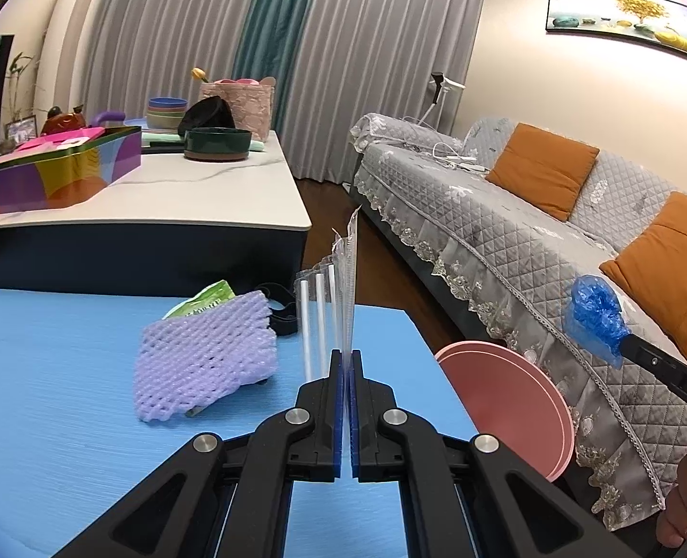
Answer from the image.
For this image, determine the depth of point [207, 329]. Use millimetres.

It's roughly 228 millimetres from the lens.

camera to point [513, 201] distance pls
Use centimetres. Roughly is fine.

Maybe 96 centimetres.

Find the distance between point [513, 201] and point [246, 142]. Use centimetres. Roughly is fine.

My estimate is 94 centimetres.

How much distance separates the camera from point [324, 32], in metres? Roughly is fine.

It's about 1.51 metres away.

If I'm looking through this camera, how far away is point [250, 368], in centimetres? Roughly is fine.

About 20 centimetres.

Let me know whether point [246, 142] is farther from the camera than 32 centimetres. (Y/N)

Y

